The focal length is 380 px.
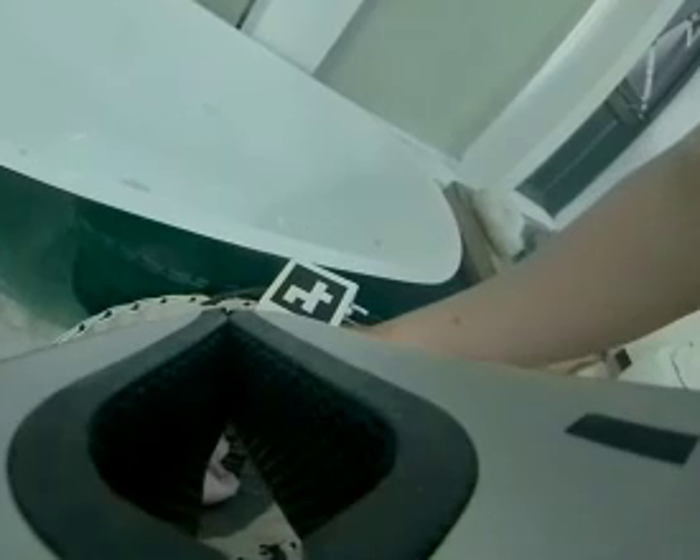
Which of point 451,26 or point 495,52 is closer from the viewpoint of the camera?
point 451,26

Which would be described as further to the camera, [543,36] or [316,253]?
[543,36]

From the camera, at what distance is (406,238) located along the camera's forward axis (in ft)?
3.553

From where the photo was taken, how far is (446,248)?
0.987 meters

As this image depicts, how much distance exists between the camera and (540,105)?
1.387 meters

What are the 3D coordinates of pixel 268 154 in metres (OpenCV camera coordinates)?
(-0.228, -0.359, 1.070)

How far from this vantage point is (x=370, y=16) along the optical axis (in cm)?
102.2

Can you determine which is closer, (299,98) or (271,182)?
(299,98)

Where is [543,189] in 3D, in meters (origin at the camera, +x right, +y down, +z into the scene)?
(1.123, -0.444, 2.217)

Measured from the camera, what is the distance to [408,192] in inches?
43.42

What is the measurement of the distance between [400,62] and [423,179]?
449mm

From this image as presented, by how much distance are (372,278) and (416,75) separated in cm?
93.2

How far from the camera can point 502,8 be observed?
1.103 meters

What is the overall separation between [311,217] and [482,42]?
2.796ft

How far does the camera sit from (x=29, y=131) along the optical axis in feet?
2.089

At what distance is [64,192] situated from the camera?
11.35 inches

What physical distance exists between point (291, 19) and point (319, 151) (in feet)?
1.299

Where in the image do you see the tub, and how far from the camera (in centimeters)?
(98, 98), 73.5 centimeters
